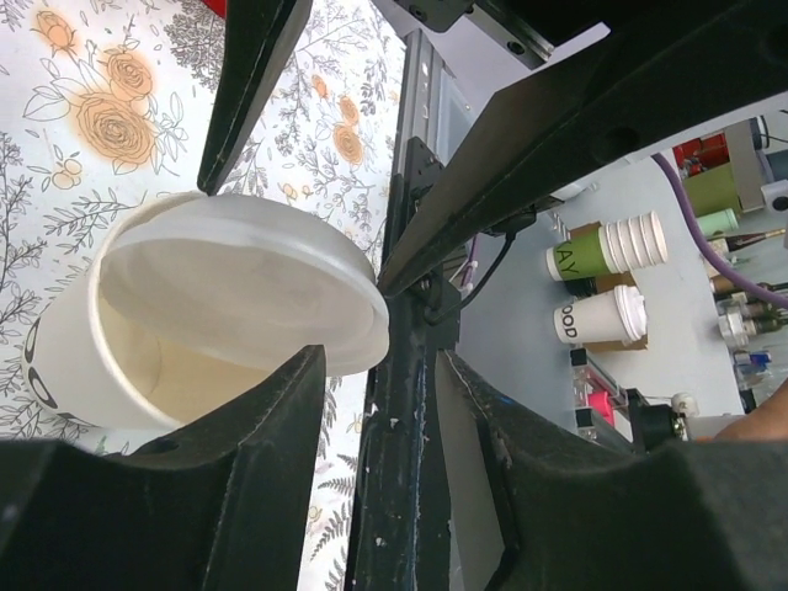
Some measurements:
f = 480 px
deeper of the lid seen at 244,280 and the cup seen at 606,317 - the cup
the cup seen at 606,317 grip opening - 7.5 centimeters
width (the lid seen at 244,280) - 7.6 centimeters
